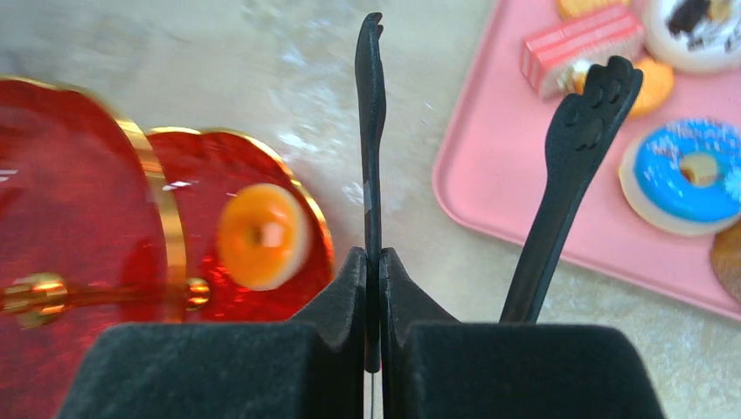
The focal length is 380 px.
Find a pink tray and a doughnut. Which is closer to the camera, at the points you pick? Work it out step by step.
Pink tray: at (489, 166), depth ~ 26.4 cm
Doughnut: at (680, 166), depth ~ 21.8 cm
Depths: 21.8 < 26.4
Closer: doughnut
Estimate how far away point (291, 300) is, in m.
0.267
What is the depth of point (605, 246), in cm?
24.2
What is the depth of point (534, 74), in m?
0.253
